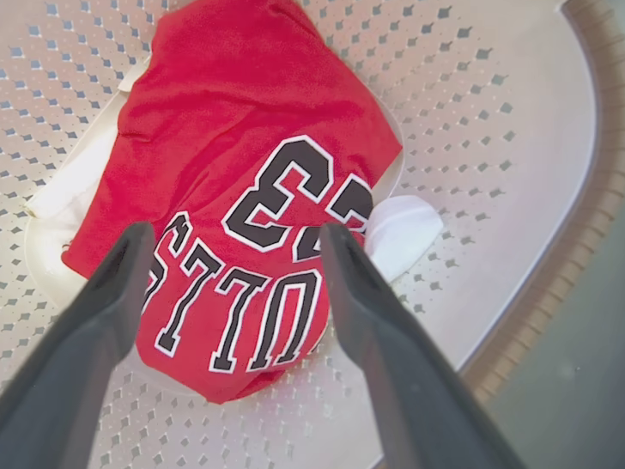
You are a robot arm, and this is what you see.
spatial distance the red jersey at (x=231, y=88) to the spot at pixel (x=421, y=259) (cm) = 13.7
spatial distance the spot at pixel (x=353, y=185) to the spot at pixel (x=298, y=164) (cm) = 3.5
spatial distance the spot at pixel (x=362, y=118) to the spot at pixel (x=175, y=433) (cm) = 21.1
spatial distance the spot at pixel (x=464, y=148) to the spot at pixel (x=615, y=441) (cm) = 28.1
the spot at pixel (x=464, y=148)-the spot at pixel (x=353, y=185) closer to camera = spot at pixel (x=464, y=148)
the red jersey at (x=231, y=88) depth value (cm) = 23.5
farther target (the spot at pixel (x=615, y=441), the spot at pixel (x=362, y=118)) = spot at pixel (x=615, y=441)
